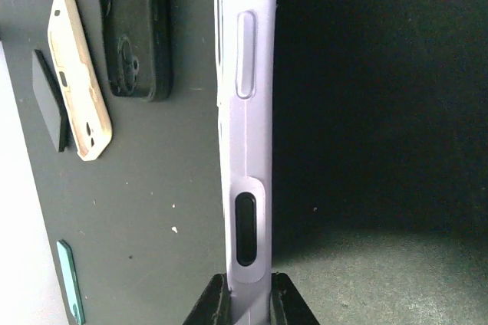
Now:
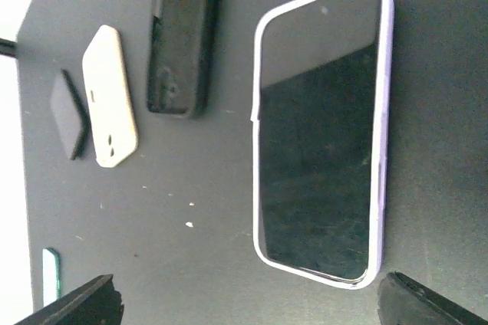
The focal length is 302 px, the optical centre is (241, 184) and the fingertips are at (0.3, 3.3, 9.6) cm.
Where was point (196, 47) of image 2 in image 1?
[147, 6]
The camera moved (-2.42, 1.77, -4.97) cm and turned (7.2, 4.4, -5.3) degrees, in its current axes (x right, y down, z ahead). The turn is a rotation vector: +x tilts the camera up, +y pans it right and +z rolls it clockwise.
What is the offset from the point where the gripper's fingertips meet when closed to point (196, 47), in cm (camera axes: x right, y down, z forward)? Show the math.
Same point in image 1: (147, 6)
Lens distortion: small
Corrected for the turn = (147, 6) rotated by (-7.2, -4.4, 5.3) degrees = (143, 42)
Disparity in x = 143 − 196 = -53 px
Pixels from centre = 143 − 241 = -98 px
Depth = (focal length × move right − pixels from centre × move ahead) / disparity = (302 × (-2.42) − (-98) × (-4.97)) / (-53) = (-730.84 − 487.06) / (-53) = -1217.9 / (-53) = 23.0 cm
Right of the camera ≈ -3.5 cm
Down from the camera ≈ -10.6 cm
Offset = (right, down, depth) − fingertips = (-3.5, -10.6, 23.0) − (0.3, 3.3, 9.6) = (-3.8, -13.9, 13.4) cm
Between the fingers? no
